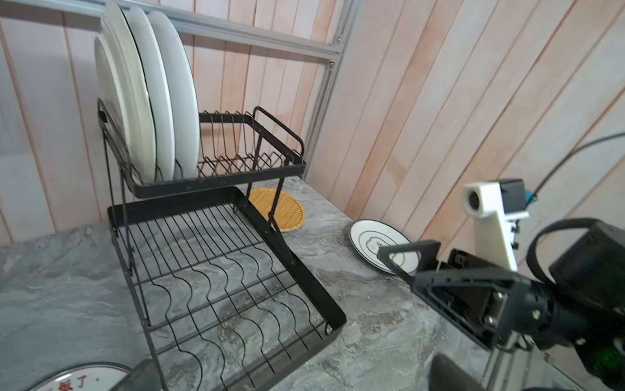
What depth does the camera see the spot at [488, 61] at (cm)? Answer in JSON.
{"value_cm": 64.0}
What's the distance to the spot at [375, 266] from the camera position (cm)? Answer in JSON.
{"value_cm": 70.6}
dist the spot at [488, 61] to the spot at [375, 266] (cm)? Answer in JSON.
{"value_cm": 49.4}
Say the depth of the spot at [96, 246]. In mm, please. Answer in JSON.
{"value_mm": 494}
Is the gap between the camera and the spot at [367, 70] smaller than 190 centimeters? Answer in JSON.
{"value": true}
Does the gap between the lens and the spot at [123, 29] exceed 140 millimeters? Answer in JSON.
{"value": true}
